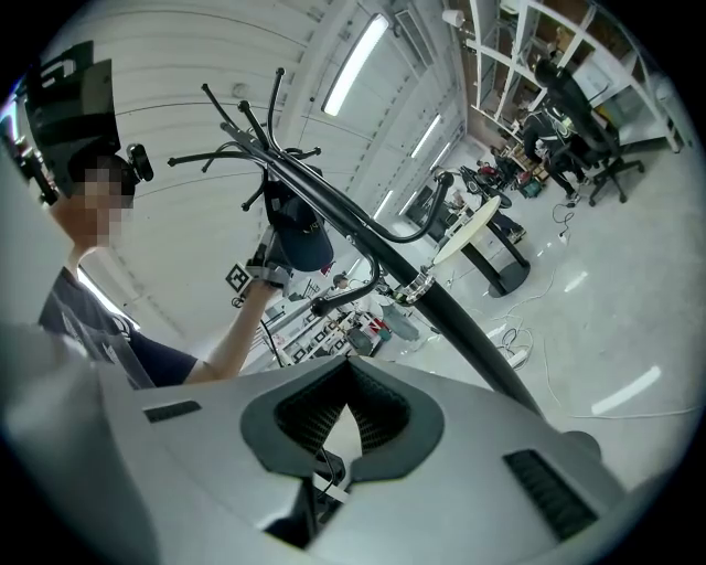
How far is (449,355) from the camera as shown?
1.502 m

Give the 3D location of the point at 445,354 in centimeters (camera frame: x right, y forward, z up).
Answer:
(102.5, 158.1, -81.4)

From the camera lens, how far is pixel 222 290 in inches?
100.53

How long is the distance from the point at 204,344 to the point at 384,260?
4267 millimetres

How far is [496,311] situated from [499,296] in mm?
210

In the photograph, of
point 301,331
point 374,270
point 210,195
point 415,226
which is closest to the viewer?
point 374,270

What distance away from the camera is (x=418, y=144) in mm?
2893

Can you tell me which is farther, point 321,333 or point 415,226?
point 415,226

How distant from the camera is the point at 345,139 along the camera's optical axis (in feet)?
6.823

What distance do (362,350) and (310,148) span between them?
109.81 inches

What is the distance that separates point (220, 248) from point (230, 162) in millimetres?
1185

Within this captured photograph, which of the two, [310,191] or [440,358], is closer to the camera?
[310,191]

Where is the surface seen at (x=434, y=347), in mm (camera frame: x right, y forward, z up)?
(1048, 1887, -845)

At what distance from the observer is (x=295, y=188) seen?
0.255 meters

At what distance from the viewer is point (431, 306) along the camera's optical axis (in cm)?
20.3

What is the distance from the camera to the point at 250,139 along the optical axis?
0.930 feet

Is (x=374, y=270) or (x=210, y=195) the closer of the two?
(x=374, y=270)

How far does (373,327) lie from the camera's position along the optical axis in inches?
139.74

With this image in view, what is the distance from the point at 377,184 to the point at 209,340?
5.441m

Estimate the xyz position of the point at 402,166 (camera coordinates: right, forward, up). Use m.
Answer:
(1.426, 3.998, 3.166)

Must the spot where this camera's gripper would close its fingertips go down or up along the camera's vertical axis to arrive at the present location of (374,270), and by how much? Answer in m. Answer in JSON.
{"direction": "up", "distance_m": 0.065}

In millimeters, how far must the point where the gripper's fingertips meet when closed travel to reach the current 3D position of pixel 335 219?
192

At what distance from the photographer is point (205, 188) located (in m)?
1.235

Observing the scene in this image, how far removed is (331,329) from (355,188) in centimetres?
291.5

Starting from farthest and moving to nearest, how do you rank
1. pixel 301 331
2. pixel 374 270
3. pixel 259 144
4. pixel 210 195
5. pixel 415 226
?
pixel 415 226, pixel 301 331, pixel 210 195, pixel 259 144, pixel 374 270

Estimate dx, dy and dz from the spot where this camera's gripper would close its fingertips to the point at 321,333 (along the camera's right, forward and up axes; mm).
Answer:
(-568, 3063, -1010)

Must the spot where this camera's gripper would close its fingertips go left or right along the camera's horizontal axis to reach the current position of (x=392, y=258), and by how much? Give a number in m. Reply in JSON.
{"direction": "right", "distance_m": 0.063}
